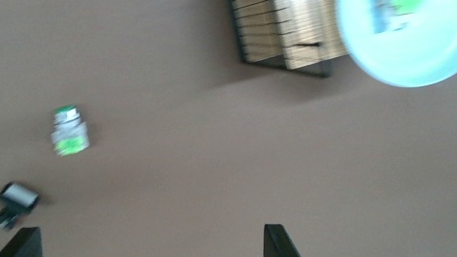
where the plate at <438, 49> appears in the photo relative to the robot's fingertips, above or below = above
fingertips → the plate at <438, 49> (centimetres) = 41.7
